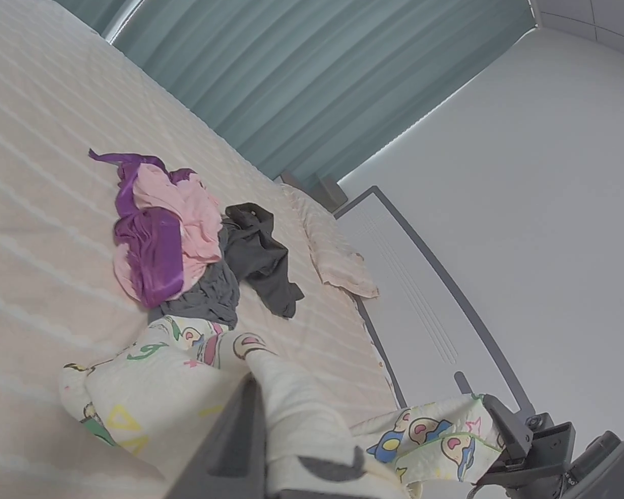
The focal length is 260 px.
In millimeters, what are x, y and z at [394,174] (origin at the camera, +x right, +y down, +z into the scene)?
(549, -484, 1678)

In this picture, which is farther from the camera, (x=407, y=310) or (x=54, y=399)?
(x=407, y=310)

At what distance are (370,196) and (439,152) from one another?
52.8 centimetres

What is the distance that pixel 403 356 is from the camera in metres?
1.11

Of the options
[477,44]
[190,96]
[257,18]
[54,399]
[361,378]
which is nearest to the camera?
[54,399]

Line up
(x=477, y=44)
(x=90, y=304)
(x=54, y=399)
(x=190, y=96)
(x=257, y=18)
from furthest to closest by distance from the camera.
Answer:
(x=477, y=44)
(x=190, y=96)
(x=257, y=18)
(x=90, y=304)
(x=54, y=399)

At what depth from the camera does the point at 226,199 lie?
0.80 metres

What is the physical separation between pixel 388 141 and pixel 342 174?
425mm

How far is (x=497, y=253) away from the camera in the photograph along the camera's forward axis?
109.3 centimetres

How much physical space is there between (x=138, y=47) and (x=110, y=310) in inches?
59.56

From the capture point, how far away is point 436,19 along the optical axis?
128.7 centimetres

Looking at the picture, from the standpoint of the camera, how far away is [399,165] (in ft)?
5.54

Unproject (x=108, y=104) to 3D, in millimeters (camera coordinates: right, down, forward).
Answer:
(-537, -395, 517)

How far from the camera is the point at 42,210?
9.96 inches

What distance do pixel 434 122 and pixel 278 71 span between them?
1.12 m

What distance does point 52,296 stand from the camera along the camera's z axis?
0.22 m

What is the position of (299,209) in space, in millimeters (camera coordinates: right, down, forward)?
(-64, -209, 1381)

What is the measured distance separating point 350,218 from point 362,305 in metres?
0.59

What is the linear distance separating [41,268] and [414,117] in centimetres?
214.2

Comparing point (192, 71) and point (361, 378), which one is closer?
point (361, 378)

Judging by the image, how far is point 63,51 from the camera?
0.43m

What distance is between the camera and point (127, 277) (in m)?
0.32

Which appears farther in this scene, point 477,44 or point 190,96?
point 477,44
